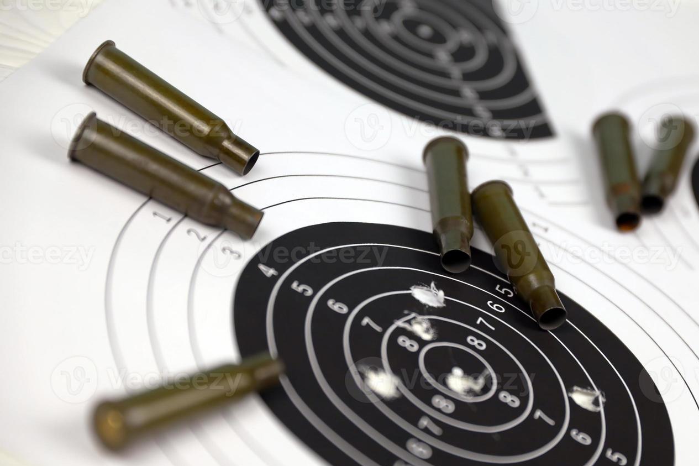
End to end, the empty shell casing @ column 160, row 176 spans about 2.0 in.
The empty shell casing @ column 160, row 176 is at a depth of 10.0 in.
